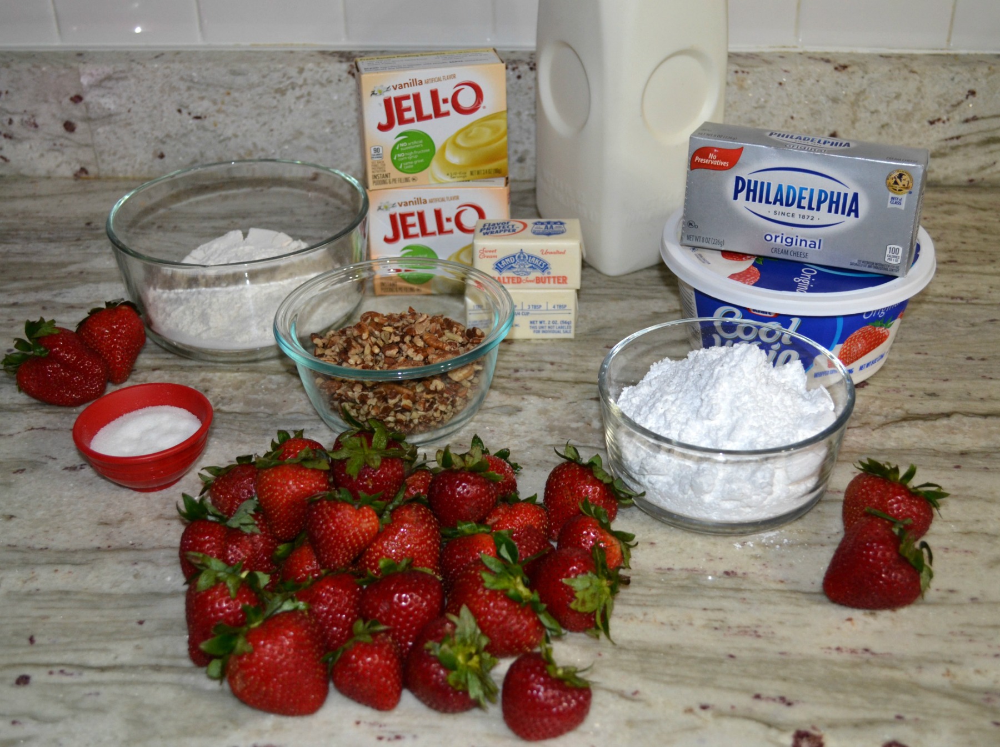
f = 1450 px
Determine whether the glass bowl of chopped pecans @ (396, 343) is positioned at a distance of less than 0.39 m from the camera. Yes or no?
no
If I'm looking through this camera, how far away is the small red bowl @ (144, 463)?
approx. 0.762 m
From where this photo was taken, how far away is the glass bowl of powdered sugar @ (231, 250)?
approx. 0.922 m
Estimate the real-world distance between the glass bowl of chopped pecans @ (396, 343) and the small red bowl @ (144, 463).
approx. 0.156 m
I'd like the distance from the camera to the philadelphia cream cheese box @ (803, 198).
approx. 0.795 m
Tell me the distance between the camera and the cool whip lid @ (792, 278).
approx. 0.813 m
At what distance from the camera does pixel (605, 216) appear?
approx. 0.928 m
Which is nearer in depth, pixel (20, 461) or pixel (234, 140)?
pixel (20, 461)
